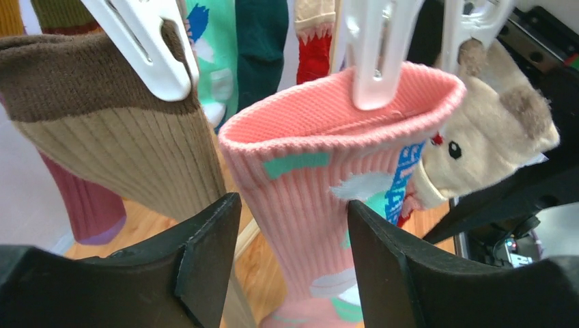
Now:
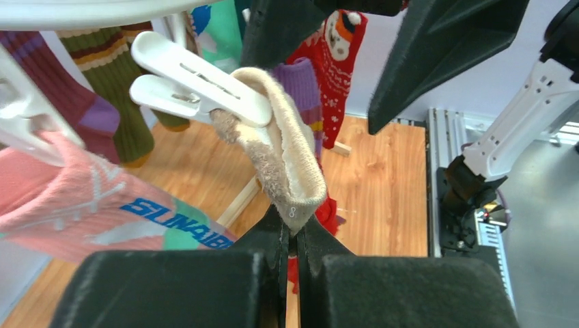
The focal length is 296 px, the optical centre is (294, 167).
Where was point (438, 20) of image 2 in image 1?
moved
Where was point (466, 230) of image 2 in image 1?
[499, 261]
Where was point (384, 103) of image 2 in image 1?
moved
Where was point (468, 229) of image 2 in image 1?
[500, 260]
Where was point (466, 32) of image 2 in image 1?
out of view
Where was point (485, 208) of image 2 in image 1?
[515, 239]
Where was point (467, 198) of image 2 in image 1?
[503, 227]
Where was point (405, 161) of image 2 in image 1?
hidden
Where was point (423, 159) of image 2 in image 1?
hidden
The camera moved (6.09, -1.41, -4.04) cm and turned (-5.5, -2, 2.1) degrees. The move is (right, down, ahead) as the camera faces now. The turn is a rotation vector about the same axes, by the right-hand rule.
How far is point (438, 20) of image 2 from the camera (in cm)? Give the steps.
In image 1: it moved, so can't triangulate
Depth by eye: about 9.8 cm
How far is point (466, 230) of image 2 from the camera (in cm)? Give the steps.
In image 1: (499, 261)
Lens distortion: small
Without the rotation = (499, 261) rotated by (5.5, 2, -2.1) degrees = (512, 225)
Disparity in x = 512 - 466 = 46 px
Pixels from centre = 512 - 294 = 218 px
Depth = (focal length * move right - pixels from centre * move ahead) / disparity = (296 * 6.09 - 218 * (-4.04)) / 46 = (1802.64 - (-880.72)) / 46 = 2683.36 / 46 = 58.3 cm
